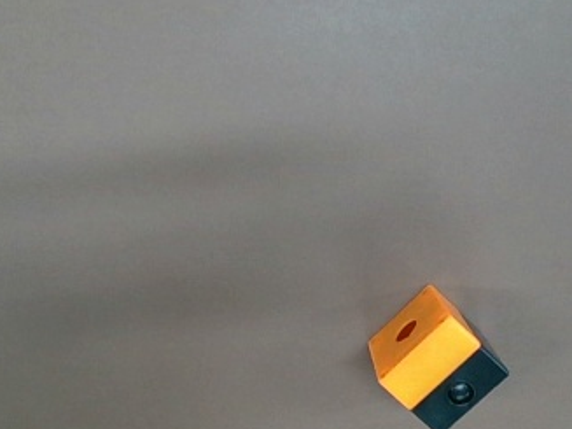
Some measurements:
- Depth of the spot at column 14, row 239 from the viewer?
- The spot at column 14, row 239 sits about 21.1 inches away.
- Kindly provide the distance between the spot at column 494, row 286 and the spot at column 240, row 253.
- Roughly 8.1 inches in a straight line.
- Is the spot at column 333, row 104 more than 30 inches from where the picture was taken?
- no
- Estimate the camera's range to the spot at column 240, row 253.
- Its depth is about 21.2 inches.
